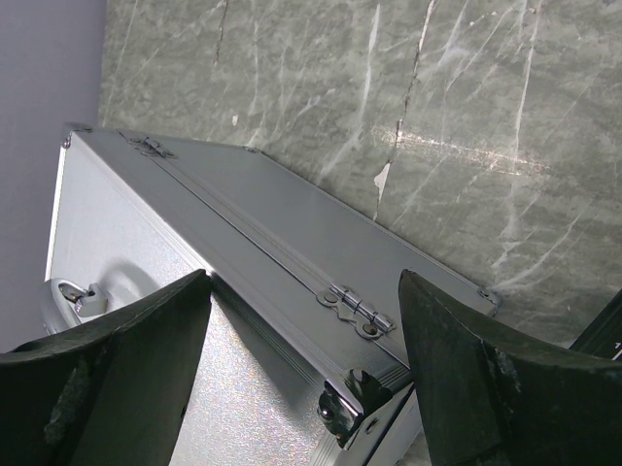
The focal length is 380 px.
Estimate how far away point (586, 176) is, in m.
0.20
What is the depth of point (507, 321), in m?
0.23
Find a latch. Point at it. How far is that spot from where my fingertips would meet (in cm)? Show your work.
Where the fingertips would meet: at (304, 278), depth ≈ 14.9 cm
Latch: at (372, 324), depth ≈ 14.9 cm
Forward = object depth − fingertip depth = 14.9 − 14.9 = 0.0 cm
Right of the fingertips ≈ 2.7 cm
Down from the fingertips ≈ 1.8 cm
Total distance = √(forward² + right² + down²) = √(0.0² + 2.7² + 1.8²) = 3.2 cm
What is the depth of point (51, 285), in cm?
20.2
